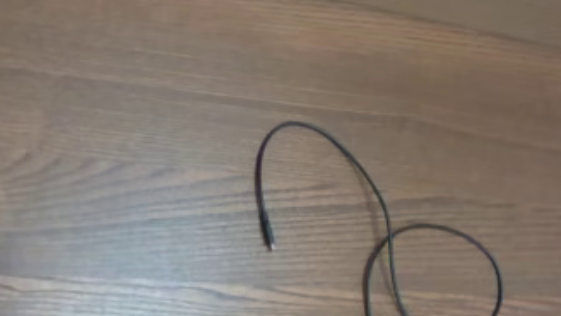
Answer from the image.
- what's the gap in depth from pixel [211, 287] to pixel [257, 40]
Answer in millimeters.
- 138 millimetres.
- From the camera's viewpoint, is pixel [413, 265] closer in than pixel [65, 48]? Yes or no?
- No.
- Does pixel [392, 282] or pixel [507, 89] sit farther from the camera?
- Pixel [507, 89].
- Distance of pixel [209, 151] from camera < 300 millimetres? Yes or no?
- No.
